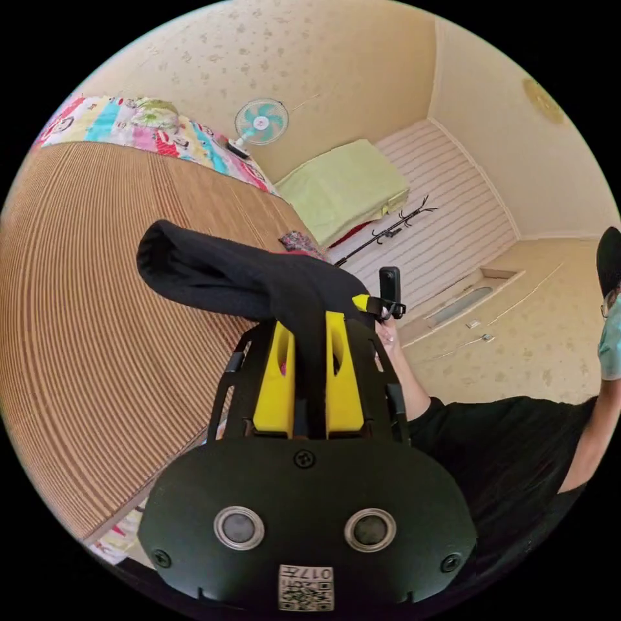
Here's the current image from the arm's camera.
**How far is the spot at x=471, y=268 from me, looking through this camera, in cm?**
188.5 centimetres

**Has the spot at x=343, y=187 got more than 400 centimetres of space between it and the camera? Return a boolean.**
False

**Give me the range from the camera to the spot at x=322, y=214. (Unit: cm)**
188.9 centimetres

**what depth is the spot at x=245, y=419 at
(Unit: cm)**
6.1 centimetres

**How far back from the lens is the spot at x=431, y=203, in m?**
1.825 metres

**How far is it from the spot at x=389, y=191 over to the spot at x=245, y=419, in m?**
2.378 metres

